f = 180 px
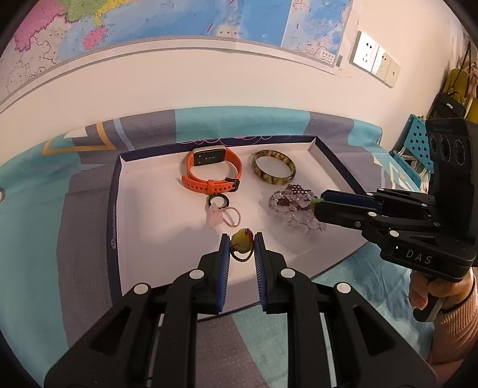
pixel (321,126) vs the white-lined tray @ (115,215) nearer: The white-lined tray @ (115,215)
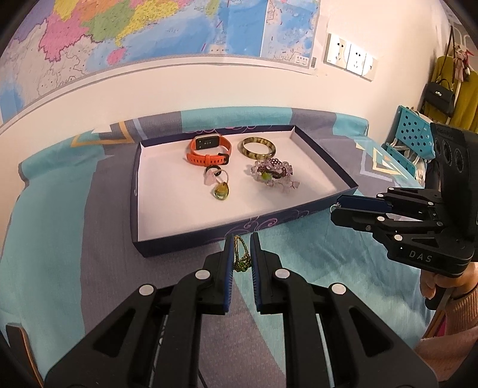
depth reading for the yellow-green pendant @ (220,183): 24.8 cm
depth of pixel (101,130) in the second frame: 25.9 cm
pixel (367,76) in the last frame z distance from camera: 39.5 cm
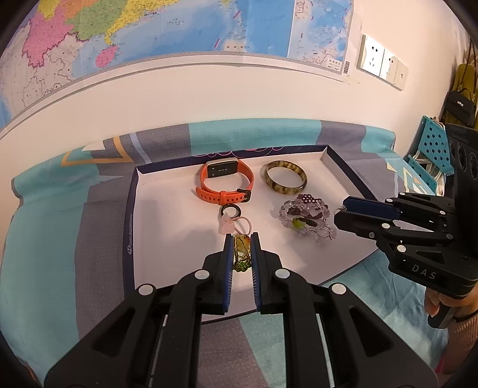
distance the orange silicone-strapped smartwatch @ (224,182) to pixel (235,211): 4.8 cm
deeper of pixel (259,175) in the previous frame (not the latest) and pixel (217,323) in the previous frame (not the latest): Pixel (259,175) in the previous frame (not the latest)
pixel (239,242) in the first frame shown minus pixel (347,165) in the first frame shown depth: -17.8 cm
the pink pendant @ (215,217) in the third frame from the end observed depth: 17.7 cm
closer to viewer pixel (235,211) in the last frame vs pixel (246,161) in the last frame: Pixel (235,211) in the last frame
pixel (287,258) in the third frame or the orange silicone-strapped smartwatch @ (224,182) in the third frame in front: Pixel (287,258) in the third frame
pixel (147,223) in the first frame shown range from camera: 16.3 cm
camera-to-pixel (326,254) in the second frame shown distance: 18.7 cm
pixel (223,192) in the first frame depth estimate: 20.6 cm
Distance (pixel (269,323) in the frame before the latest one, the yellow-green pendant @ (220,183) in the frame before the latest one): 18.2 cm
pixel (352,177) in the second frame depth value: 30.0 cm
